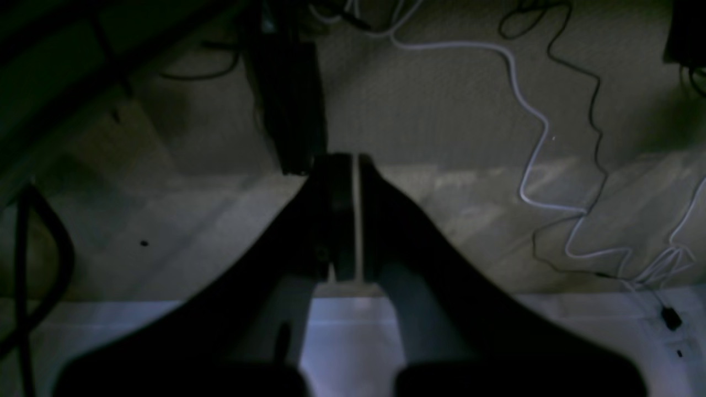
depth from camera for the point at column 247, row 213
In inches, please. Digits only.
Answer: 33.0
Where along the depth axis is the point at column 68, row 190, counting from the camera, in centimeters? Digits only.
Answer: 77.3
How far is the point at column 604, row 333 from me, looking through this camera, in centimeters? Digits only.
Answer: 113.7
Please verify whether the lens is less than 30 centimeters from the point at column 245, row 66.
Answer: No.
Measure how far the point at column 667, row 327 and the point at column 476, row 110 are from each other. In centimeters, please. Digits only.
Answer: 128.0
